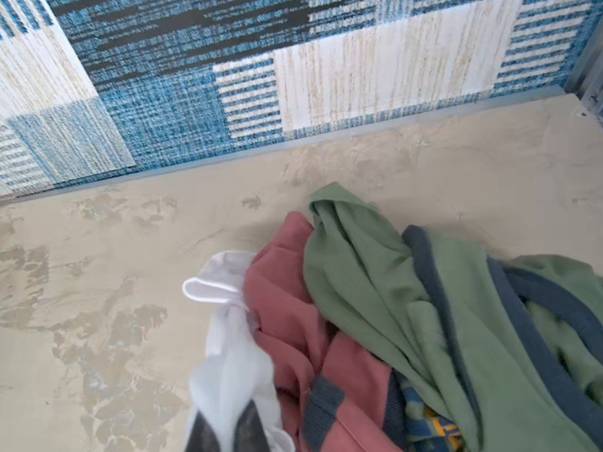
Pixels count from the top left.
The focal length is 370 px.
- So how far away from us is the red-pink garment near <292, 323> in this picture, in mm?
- 284 millimetres.
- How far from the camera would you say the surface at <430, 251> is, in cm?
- 27.8 centimetres.
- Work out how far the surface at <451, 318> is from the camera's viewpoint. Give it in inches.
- 9.7 inches.
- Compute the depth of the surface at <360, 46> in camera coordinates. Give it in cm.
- 43.0 centimetres.
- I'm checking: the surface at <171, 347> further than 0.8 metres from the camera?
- No.
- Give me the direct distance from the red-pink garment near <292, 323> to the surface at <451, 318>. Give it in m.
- 0.103 metres.
